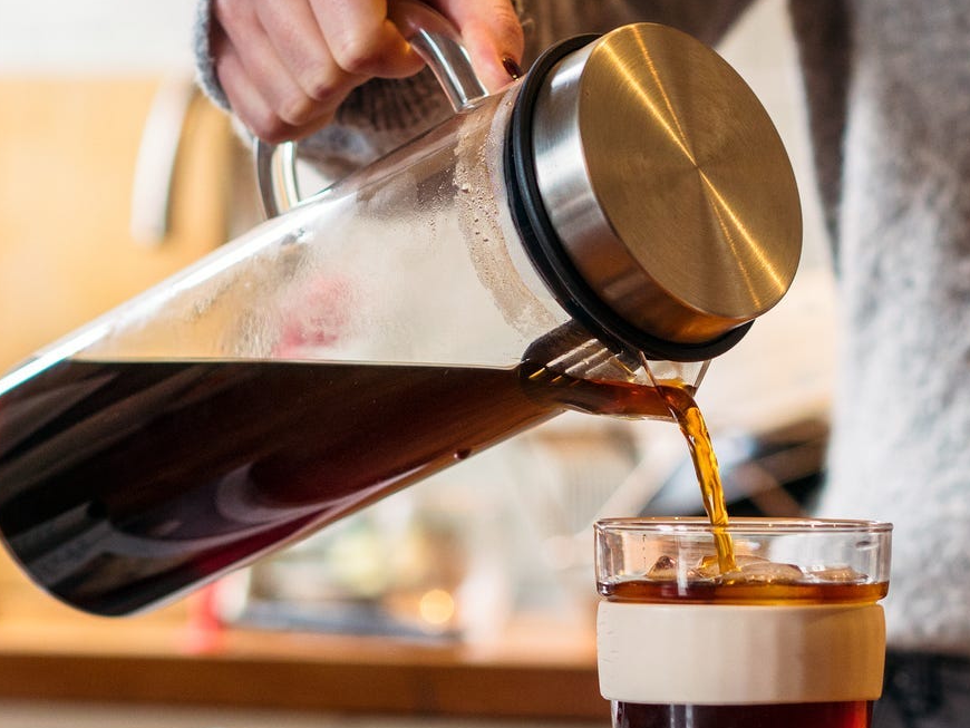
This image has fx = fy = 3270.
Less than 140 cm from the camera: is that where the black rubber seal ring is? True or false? true
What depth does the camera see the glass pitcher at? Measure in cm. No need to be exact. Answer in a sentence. Along the camera's viewing axis, the glass pitcher is 99 cm out.
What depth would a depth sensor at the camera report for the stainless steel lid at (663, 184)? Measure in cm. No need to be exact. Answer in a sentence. From the viewpoint of this photo, the stainless steel lid at (663, 184) is 96 cm away.
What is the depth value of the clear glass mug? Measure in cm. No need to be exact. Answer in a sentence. Seen from the camera, the clear glass mug lies at a depth of 97 cm.
